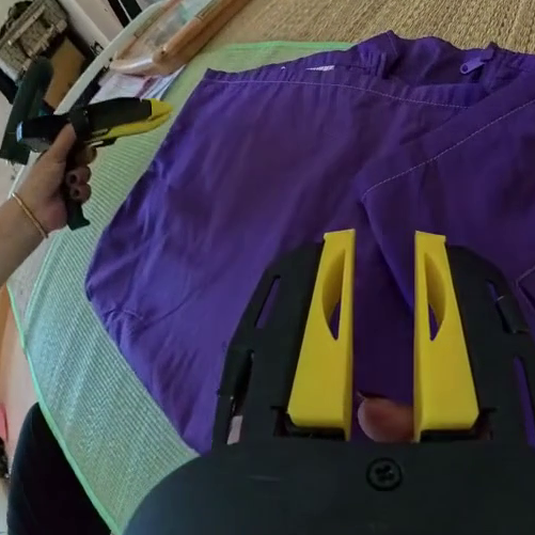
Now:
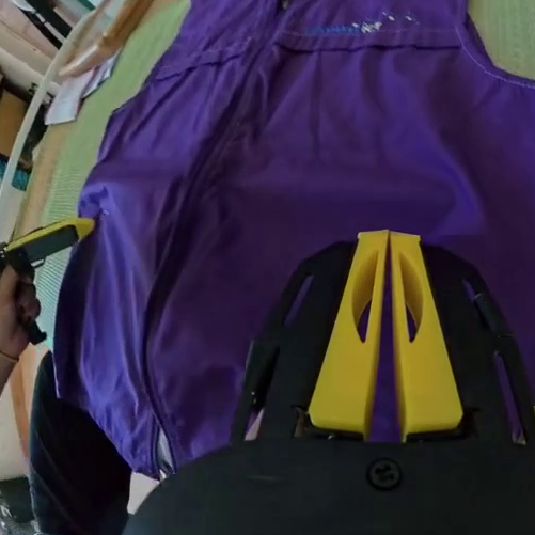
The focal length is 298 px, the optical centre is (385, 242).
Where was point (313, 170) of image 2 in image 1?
hidden
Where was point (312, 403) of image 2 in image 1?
on the gripper
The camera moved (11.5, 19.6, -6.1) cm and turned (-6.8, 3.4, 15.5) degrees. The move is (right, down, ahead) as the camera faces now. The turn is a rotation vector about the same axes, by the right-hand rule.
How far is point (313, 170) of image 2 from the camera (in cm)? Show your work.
Match in image 1: hidden, so can't triangulate
Estimated depth ≈ 26.1 cm
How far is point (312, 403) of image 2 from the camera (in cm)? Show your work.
Match in image 1: it moves with the camera, so can't triangulate
Estimated depth ≈ 6.1 cm
